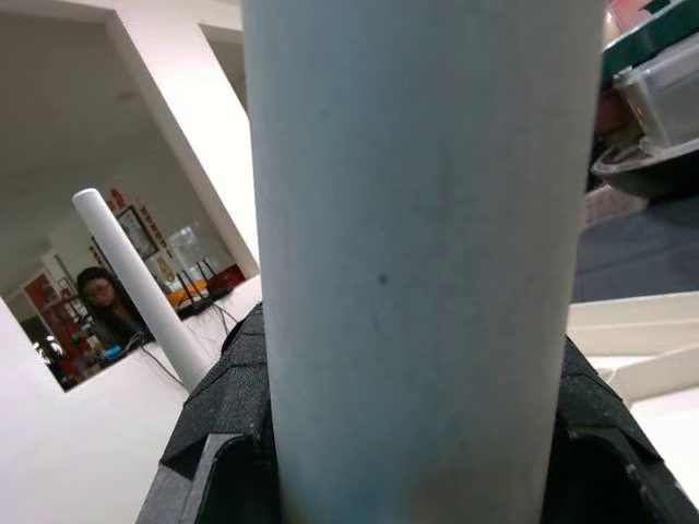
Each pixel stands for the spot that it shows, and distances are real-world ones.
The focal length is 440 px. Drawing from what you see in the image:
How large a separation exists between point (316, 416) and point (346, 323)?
0.041 feet

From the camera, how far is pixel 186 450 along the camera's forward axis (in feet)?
0.19

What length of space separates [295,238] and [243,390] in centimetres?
2.7

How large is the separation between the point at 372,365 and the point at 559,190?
3.0 centimetres

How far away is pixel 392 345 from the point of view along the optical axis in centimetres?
5.2

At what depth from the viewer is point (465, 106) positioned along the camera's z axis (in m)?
0.05

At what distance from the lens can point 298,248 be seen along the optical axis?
54mm

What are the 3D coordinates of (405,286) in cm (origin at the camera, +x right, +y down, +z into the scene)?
(0.6, 0.3, 5.1)

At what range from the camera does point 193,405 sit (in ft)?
0.22

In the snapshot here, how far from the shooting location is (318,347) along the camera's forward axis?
0.05 meters

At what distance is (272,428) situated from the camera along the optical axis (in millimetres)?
61

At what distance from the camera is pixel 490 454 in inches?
2.19

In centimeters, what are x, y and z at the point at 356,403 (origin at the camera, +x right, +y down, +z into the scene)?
(0.1, 1.7, 5.3)

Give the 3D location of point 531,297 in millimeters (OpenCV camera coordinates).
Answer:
(22, 5, 54)

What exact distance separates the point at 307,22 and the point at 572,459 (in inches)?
2.60

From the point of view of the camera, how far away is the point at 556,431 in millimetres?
63

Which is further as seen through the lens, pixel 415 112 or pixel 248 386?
pixel 248 386
